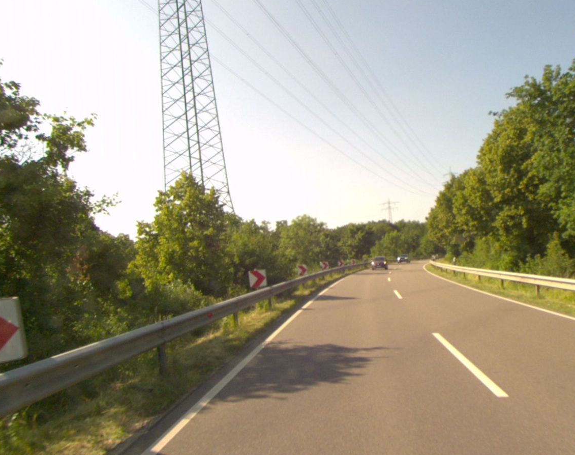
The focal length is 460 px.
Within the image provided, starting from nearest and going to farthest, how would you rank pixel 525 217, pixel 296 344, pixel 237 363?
pixel 237 363 → pixel 296 344 → pixel 525 217

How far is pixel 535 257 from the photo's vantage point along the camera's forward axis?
2453cm

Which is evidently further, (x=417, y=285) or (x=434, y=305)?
(x=417, y=285)

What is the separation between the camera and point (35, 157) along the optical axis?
30.8 feet

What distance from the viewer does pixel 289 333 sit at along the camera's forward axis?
33.2ft

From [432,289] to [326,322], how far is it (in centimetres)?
1099

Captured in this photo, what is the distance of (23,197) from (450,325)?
28.4 ft

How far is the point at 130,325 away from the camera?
1206 cm

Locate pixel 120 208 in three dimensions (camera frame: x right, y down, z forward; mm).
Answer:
(-3450, -345, 10302)

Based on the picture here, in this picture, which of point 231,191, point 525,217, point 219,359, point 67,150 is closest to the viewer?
point 219,359

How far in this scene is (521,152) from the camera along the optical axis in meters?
24.4

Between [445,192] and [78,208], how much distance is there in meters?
38.6

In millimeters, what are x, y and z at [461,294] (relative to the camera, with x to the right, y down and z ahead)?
(6918, 2670, 17419)

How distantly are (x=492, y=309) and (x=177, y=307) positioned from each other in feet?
30.2

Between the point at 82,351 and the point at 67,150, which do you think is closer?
the point at 82,351

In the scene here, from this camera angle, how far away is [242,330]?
10327 millimetres

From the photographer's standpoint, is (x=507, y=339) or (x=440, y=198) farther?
(x=440, y=198)

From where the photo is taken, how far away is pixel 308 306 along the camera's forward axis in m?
15.6

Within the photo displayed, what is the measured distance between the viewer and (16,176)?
808cm

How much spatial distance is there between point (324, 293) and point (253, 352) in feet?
41.1

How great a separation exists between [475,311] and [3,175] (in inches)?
445

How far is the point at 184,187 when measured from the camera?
65.0 ft

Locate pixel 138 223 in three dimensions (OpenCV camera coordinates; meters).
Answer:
(-6.04, -0.09, 20.08)
